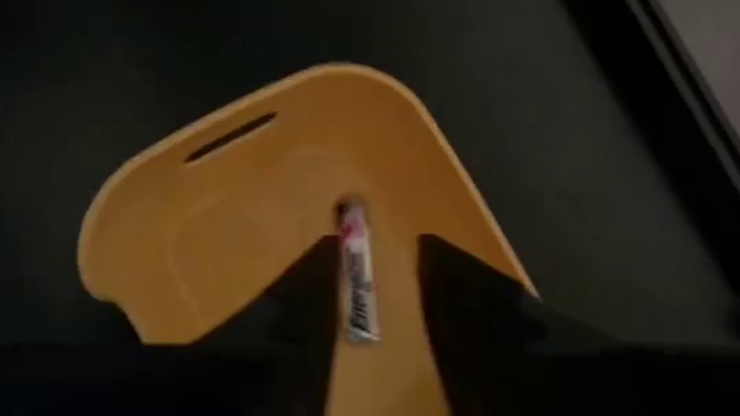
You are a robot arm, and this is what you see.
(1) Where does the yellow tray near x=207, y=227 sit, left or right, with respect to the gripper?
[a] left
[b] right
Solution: [a] left
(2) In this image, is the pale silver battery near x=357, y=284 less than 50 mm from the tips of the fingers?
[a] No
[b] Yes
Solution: [a] No
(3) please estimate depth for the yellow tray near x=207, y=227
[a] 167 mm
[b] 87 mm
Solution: [a] 167 mm
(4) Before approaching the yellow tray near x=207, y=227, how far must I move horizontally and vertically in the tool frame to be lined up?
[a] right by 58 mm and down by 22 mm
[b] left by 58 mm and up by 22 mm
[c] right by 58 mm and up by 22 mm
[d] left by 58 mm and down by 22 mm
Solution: [d] left by 58 mm and down by 22 mm
